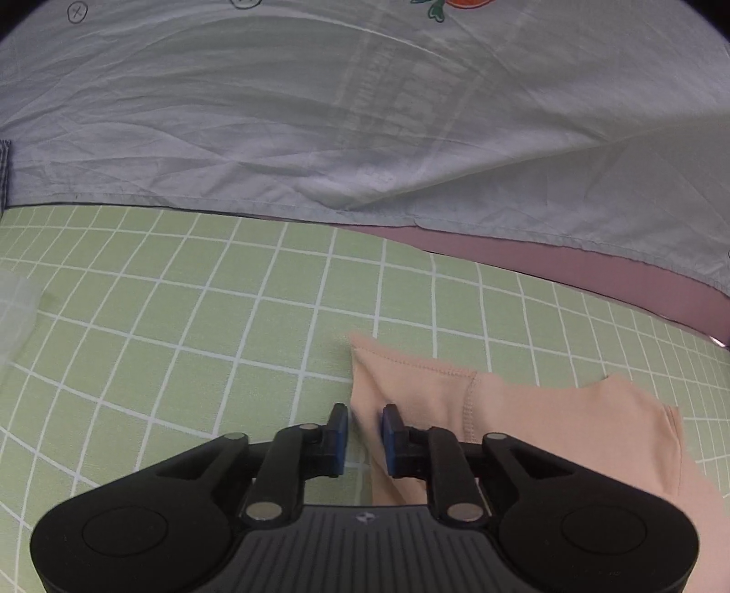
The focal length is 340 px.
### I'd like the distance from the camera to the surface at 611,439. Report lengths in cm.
18.4cm

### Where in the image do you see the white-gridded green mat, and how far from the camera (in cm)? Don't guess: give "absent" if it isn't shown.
183,328, 18.6cm

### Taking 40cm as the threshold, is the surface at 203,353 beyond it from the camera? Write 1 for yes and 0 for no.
0

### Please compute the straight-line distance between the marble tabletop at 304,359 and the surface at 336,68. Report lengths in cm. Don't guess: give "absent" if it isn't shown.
absent

